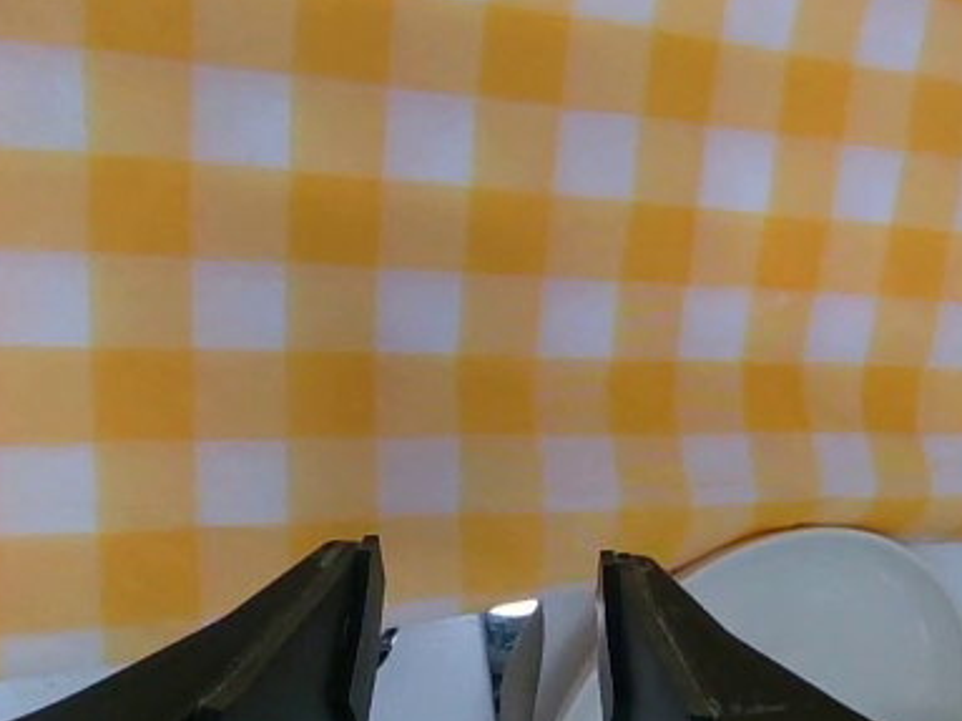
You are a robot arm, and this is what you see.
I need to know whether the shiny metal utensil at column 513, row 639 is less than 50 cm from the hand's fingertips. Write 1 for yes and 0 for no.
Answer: 1
